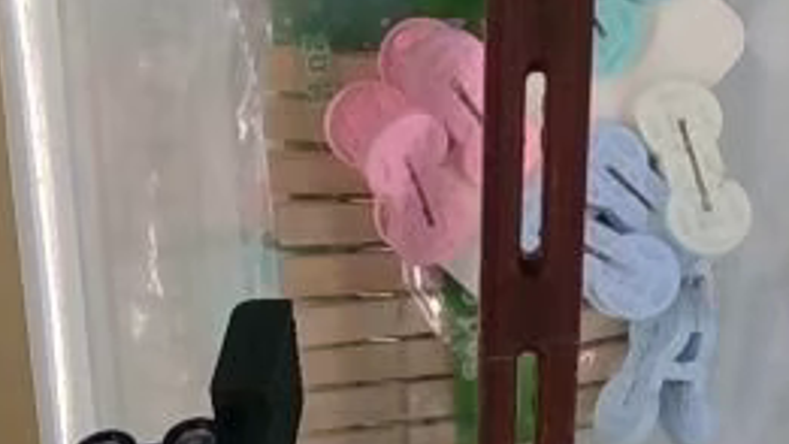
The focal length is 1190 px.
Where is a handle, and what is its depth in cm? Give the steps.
Pixel: (536, 31)
Endpoints: (483, 45), (589, 48)
Span in pixels = √((589 − 483)² + (48 − 45)²) = 106 px
Physical span ≈ 1.8 cm
Depth = focal length × physical span / span in pixels = 1190 × 1.8 / 106 = 20.2 cm
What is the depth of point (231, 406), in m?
0.164
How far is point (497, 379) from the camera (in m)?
0.211
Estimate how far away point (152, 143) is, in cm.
34.4
